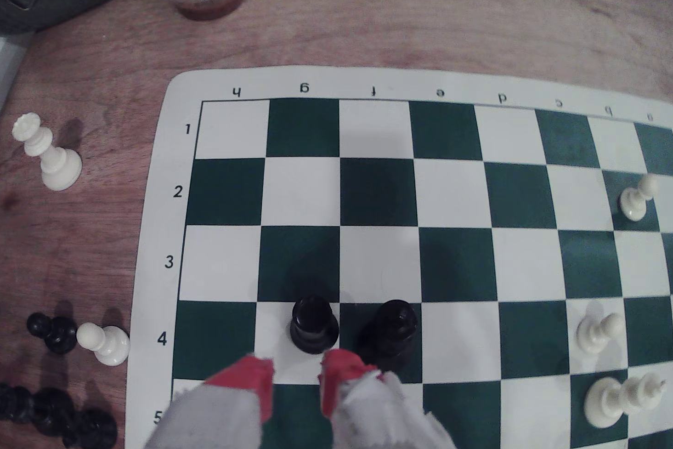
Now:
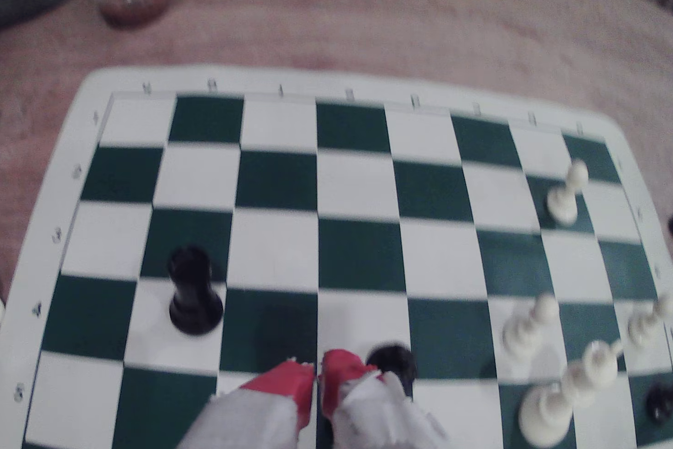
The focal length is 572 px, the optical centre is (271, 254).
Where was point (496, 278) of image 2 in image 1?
[574, 279]
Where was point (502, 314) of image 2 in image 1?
[577, 313]
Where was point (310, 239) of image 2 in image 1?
[412, 249]
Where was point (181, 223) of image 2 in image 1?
[291, 239]
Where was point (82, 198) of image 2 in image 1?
[188, 219]
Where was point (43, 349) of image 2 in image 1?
[175, 376]
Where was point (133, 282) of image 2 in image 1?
[252, 304]
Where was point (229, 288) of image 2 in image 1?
[342, 303]
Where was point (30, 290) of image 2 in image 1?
[151, 320]
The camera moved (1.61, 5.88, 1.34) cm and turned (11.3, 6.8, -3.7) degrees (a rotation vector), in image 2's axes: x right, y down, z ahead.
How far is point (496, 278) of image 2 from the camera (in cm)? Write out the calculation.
Same point in image 1: (574, 279)
Lens distortion: too large to triangulate
Depth by eye ≈ 23.4 cm
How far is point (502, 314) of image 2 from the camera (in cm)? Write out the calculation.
Same point in image 1: (577, 313)
Lens distortion: too large to triangulate
Depth by eye ≈ 22.4 cm
